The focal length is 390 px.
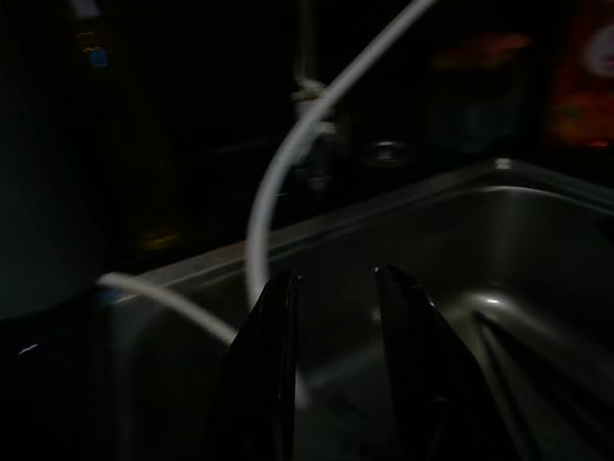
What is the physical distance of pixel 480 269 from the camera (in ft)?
1.754

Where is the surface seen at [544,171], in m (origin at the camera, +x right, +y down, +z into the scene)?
(0.293, -0.070, 0.486)

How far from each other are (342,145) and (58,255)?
0.889 ft

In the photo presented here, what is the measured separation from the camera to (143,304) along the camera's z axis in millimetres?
336

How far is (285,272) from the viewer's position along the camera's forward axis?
4.11 inches

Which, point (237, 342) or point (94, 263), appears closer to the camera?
point (237, 342)

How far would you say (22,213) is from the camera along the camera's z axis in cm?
26.1

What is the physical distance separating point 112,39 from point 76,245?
0.157 meters

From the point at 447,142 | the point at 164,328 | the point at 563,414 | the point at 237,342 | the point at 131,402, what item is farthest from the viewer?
the point at 447,142

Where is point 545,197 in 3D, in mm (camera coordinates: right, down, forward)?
(284, -37, 468)

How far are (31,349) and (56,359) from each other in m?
0.024

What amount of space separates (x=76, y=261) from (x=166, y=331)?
9.2cm

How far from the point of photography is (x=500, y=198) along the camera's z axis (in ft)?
1.620

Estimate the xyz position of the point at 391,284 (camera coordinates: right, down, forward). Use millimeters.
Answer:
(20, 14, 95)

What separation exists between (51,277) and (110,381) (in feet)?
0.303

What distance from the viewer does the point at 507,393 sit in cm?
45.1

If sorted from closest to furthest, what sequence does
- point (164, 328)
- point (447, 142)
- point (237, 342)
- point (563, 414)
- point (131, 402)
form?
1. point (237, 342)
2. point (131, 402)
3. point (164, 328)
4. point (563, 414)
5. point (447, 142)

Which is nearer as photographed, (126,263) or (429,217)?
(126,263)

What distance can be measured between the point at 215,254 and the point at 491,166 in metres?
0.377

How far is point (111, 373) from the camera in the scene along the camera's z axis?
0.276m

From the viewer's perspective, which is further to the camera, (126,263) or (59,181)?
(126,263)

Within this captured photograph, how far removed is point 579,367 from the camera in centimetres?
45.2

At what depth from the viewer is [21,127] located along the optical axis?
0.248m
